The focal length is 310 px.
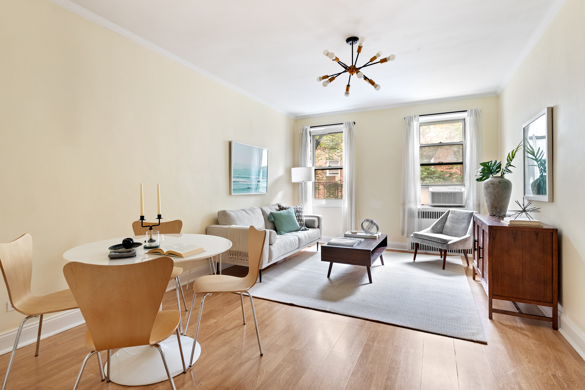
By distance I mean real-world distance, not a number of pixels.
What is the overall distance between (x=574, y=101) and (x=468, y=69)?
78.8 inches

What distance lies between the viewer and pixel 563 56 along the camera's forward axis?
2.59m

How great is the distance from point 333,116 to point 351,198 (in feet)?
5.58

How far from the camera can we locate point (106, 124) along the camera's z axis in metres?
2.80

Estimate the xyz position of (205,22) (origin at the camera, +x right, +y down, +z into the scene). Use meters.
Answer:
(-0.81, -1.60, 2.82)

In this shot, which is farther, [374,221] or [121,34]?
[374,221]

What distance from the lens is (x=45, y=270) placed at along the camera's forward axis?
7.78 feet

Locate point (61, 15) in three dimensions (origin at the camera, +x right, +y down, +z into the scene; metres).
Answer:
(-1.90, -1.48, 2.44)

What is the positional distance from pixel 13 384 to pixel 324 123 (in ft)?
18.8

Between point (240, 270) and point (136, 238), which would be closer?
point (136, 238)

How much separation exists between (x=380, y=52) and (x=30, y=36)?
3.15 meters

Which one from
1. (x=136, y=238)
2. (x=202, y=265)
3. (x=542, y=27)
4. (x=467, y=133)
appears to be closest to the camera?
(x=136, y=238)

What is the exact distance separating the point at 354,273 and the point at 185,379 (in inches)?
109

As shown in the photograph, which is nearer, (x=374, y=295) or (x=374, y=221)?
(x=374, y=295)

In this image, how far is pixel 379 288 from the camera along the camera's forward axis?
3.59 metres

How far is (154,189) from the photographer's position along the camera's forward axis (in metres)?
3.31

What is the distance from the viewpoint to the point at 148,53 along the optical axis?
3.23 meters

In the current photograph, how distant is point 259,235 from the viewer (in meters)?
2.27

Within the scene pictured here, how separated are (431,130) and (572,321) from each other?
3.82m

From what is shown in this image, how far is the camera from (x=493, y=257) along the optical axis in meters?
2.82

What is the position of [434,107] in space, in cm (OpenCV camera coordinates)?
(247, -154, 553)

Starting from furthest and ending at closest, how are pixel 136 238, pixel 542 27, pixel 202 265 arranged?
pixel 202 265, pixel 542 27, pixel 136 238

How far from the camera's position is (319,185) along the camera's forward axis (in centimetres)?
651
